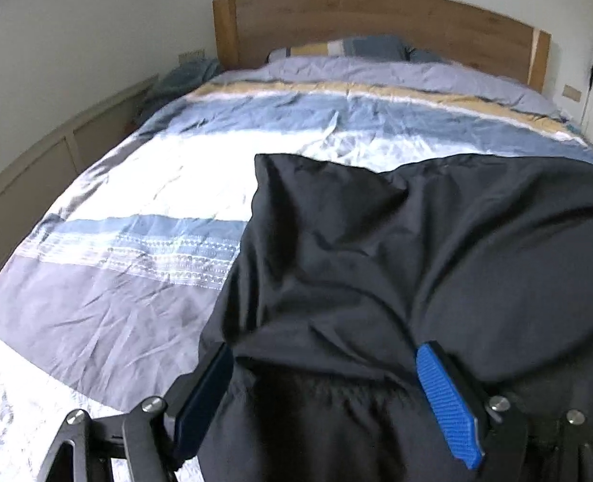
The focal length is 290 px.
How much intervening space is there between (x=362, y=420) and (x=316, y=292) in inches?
2.59

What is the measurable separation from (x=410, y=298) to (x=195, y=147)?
23.21 inches

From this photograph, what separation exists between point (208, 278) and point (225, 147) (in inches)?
14.22

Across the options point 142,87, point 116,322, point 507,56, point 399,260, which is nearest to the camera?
point 399,260

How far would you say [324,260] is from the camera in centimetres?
15.8

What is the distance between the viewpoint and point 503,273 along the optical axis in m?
0.123

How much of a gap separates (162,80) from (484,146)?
1.567 m

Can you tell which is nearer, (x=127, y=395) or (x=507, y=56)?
(x=127, y=395)

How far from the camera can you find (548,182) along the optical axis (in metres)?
0.135

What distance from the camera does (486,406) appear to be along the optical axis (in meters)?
0.059

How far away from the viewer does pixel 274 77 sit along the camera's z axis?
3.535 ft

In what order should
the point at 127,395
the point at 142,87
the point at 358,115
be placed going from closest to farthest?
the point at 127,395 < the point at 358,115 < the point at 142,87

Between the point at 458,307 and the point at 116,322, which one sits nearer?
the point at 458,307

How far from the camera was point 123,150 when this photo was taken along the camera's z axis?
638 millimetres

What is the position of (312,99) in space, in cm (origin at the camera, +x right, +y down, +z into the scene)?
(4.0, -42.9, 81.8)

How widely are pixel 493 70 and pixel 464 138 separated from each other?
1.108 metres

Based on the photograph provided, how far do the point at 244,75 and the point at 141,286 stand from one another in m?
1.175

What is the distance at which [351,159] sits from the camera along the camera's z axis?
0.490 m

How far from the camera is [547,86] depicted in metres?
1.099

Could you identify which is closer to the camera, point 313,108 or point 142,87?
point 313,108

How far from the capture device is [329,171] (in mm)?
197

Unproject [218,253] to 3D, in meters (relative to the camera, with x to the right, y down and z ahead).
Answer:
(-0.090, 0.014, 0.333)

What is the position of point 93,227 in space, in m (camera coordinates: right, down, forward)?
(-0.343, -0.030, 0.406)
